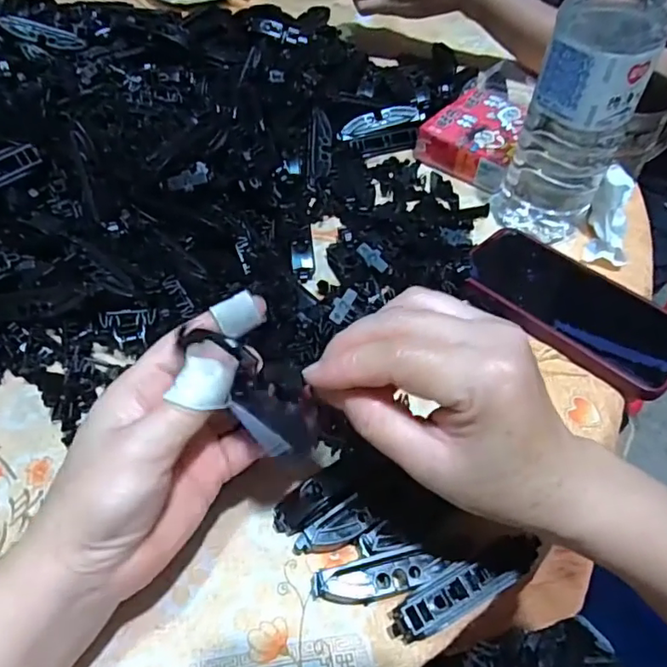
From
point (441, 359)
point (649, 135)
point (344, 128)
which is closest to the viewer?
point (441, 359)

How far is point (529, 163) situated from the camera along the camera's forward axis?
0.441 meters

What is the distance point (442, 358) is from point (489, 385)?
19 millimetres

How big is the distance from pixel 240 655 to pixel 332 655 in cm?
4.2

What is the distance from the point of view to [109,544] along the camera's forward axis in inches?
8.31

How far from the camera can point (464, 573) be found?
0.267 metres

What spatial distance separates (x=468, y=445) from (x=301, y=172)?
0.327 m

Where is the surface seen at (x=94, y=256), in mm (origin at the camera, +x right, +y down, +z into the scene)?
(-159, -51, 371)

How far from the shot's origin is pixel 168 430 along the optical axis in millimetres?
218

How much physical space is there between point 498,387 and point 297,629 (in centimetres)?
15.8

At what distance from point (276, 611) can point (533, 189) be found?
1.181 ft

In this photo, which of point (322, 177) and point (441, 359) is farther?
point (322, 177)

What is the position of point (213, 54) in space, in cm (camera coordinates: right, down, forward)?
(-11.5, -27.0, 54.1)

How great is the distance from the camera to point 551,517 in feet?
0.701

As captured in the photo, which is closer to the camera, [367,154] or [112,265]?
[112,265]

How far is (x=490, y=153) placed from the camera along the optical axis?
19.00 inches

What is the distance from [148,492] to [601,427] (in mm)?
268

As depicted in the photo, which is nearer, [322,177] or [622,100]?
[622,100]

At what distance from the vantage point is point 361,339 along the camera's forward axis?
0.221m

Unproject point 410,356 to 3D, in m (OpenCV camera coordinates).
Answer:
(0.028, 0.008, 0.204)

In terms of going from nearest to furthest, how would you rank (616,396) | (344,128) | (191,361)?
(191,361)
(616,396)
(344,128)

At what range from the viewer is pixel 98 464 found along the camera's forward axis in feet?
0.688

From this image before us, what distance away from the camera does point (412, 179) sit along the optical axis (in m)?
0.491
